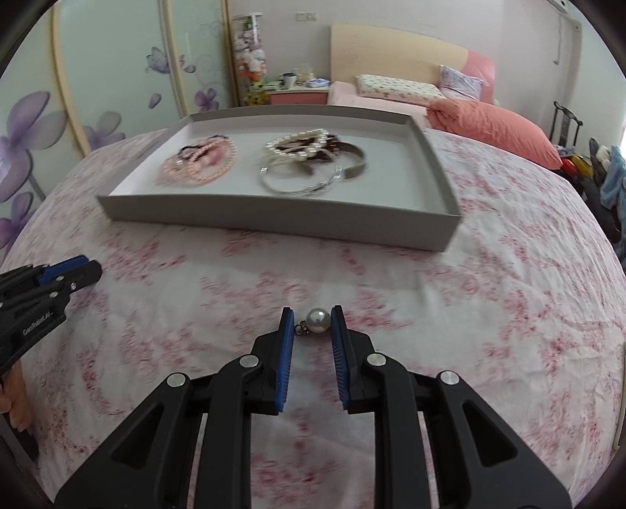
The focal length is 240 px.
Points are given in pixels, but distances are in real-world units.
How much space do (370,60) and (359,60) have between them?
9.0 cm

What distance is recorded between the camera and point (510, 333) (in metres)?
0.112

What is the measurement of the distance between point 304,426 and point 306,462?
19 millimetres

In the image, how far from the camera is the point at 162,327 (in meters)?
0.123

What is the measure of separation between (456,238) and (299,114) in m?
0.247

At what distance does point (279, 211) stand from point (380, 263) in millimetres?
73

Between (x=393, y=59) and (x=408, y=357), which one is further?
(x=393, y=59)

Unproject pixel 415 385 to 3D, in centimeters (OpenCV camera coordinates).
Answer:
(3.4, 4.3, 6.5)

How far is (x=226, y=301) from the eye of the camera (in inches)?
5.37

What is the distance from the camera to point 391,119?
0.265 meters

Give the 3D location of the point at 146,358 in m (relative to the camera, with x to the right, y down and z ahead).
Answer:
(-0.100, 0.063, 0.110)

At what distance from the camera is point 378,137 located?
0.269 metres

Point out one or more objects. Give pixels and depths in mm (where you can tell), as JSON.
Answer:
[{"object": "pearl earring", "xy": [315, 321], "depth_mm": 120}, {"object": "silver bangle", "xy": [301, 180]}, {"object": "pearl bracelet", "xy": [297, 147]}, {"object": "brown band", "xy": [354, 160]}, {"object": "grey tray", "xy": [273, 219], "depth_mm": 156}]

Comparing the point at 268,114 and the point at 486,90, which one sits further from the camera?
the point at 486,90

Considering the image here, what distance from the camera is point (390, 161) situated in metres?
0.233

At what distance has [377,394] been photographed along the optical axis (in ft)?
0.202

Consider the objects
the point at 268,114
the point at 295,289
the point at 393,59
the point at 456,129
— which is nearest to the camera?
the point at 295,289

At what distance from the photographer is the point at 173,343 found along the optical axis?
4.63 inches
